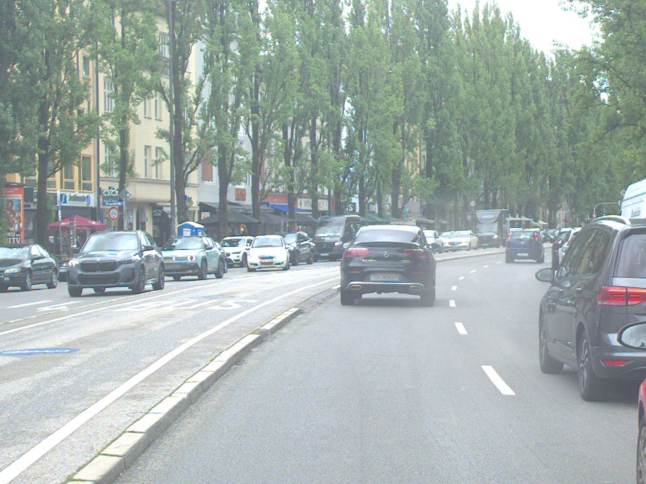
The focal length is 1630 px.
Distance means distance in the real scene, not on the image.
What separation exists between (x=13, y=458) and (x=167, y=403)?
314 centimetres

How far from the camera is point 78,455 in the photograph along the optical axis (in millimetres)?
10029

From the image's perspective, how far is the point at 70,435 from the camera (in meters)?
11.0

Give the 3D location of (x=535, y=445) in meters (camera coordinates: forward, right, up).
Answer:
(11.45, 1.49, -1.42)

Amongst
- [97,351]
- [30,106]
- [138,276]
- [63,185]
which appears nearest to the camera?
[97,351]

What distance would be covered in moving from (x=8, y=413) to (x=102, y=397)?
4.09 ft

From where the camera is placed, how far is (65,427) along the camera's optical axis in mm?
11435

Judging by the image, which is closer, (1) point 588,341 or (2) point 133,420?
(2) point 133,420

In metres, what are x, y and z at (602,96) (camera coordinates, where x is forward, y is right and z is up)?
(70.03, 12.05, 6.21)

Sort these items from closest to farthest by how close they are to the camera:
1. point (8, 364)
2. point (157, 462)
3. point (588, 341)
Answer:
point (157, 462) → point (588, 341) → point (8, 364)

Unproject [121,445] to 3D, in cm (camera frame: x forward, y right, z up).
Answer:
(1057, -129, -130)

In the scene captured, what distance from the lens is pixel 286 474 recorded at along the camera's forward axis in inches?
395

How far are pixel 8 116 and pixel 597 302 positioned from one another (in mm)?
54853

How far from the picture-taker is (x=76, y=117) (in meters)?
73.1

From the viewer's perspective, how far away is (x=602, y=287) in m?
14.0

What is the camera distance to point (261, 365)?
17.6m

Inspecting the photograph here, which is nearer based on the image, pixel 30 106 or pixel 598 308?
pixel 598 308

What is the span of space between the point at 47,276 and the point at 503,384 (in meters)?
33.6

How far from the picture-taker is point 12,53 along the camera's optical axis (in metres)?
69.3

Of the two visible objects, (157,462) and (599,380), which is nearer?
(157,462)

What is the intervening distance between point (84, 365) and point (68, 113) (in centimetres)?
6050

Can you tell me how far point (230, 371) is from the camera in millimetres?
16071

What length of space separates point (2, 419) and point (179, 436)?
1.41 metres
